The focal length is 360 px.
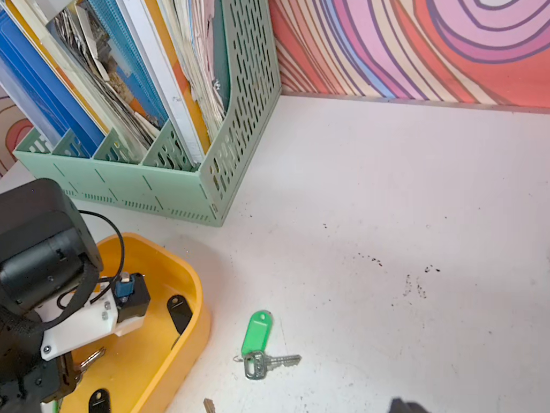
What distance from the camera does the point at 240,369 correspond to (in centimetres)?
34.2

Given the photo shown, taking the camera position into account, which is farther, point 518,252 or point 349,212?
point 349,212

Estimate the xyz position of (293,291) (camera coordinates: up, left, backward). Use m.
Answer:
(-0.083, -0.016, -0.382)

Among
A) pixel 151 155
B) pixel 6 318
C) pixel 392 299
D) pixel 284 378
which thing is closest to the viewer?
pixel 6 318

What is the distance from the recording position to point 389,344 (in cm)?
33.8

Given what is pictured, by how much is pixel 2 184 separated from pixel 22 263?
20.90 inches

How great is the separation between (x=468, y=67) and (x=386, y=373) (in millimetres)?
369

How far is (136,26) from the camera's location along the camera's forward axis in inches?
13.48

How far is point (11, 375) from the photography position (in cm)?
25.3

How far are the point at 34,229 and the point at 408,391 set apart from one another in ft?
1.008

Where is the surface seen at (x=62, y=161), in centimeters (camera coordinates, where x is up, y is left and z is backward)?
(5.7, 29.2, -45.7)

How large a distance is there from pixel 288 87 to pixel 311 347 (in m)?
0.410

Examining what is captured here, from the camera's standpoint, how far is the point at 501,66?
48.2 cm

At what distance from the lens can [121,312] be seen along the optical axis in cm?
30.2

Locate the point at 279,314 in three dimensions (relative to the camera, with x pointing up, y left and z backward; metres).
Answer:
(-0.103, -0.002, -0.370)

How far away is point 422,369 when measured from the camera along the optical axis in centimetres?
32.2

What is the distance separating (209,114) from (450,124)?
29.8 centimetres

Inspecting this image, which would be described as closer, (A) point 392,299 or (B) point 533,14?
(A) point 392,299

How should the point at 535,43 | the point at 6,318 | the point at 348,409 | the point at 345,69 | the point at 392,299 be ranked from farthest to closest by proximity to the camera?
the point at 345,69 → the point at 535,43 → the point at 392,299 → the point at 348,409 → the point at 6,318

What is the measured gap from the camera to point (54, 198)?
0.687 ft

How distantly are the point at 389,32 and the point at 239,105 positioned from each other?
0.708 feet

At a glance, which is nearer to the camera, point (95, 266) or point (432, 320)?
point (95, 266)

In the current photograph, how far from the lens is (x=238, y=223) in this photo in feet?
1.464
